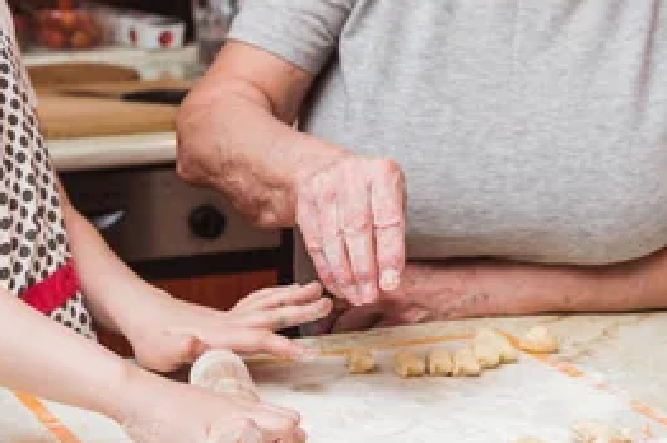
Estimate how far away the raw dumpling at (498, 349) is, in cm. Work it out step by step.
Opposite edges: (473, 350), (518, 350)
Actual size ≈ 3.3 cm
Apparent size = 518 - 473 = 45 px
Focal length ≈ 1840 px
Distance = focal length × actual size / apparent size = 1840 × 3.3 / 45 = 134.9 cm
